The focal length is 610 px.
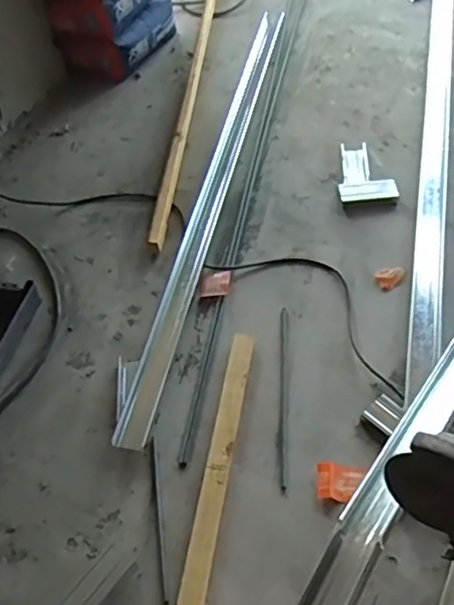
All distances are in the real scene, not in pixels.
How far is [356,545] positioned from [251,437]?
0.869 ft

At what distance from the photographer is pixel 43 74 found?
1.35 meters

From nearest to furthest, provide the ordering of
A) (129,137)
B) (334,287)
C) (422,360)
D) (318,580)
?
1. (318,580)
2. (422,360)
3. (334,287)
4. (129,137)

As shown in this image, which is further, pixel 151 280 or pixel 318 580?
pixel 151 280

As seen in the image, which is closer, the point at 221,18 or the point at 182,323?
the point at 182,323

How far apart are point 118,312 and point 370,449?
46.5 centimetres

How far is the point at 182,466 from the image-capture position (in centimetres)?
84.9

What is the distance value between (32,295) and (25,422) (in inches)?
9.12

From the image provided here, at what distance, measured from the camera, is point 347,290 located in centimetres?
101.4

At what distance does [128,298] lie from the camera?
1043 mm

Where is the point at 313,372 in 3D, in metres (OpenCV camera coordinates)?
(0.131, 0.107, 0.916)

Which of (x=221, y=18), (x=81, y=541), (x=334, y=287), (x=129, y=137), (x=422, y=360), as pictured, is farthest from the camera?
(x=221, y=18)

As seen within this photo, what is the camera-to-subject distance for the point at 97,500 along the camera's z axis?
83.0cm

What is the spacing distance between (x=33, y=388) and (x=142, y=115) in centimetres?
68.2

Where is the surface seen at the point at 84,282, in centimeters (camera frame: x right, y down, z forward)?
(-25.1, -3.5, 107.3)

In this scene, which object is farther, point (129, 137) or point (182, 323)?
point (129, 137)

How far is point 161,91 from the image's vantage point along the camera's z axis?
140.3 cm

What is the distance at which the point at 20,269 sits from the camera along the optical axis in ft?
3.58

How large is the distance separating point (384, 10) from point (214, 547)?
52.74 inches

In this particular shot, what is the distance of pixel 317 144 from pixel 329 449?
67.1 cm

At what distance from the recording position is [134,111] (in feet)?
4.45

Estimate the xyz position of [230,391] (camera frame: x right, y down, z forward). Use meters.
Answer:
(0.005, 0.132, 0.898)

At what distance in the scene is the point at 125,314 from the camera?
1.02 m
